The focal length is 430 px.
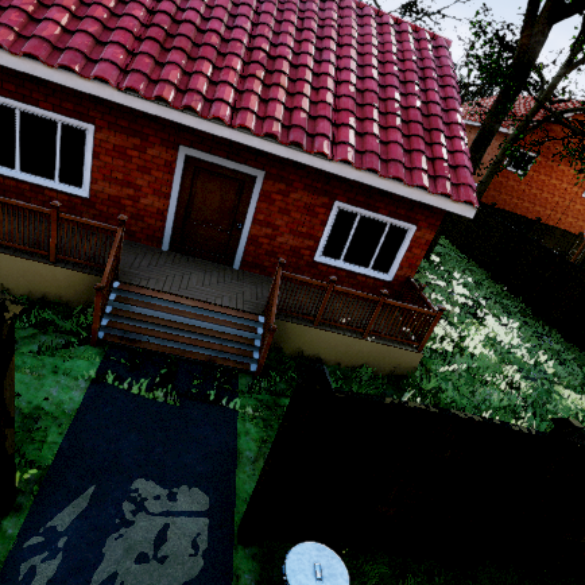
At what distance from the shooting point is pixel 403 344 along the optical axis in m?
9.34

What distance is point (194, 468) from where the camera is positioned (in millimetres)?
5554

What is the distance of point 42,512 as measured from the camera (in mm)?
4421

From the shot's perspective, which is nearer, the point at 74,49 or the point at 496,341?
the point at 74,49

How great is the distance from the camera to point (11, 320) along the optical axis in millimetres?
3312

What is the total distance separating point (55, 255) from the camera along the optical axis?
302 inches

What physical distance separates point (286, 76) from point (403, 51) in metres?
4.05

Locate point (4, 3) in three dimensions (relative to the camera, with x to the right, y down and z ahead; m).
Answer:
(-5.02, -4.95, 8.08)

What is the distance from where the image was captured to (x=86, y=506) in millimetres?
4642

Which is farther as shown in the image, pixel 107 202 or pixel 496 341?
pixel 496 341

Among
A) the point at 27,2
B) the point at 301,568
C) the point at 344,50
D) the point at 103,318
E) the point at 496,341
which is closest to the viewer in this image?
the point at 301,568

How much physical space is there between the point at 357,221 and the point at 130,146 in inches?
196

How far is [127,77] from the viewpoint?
8.06 m

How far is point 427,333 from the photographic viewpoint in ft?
29.9

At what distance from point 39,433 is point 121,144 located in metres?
5.87

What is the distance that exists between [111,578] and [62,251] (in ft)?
20.0

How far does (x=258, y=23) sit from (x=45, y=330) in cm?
801

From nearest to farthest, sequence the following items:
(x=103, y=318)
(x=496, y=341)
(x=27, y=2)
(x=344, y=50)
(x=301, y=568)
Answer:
(x=301, y=568) < (x=103, y=318) < (x=27, y=2) < (x=344, y=50) < (x=496, y=341)

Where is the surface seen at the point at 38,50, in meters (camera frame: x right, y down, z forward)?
(-4.22, -3.94, 7.61)

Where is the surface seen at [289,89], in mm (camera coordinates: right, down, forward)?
(-83, -4078, 9435)

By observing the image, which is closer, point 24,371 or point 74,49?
point 24,371

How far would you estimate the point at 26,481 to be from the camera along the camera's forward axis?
15.4 feet

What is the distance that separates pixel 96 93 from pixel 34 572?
24.3 ft
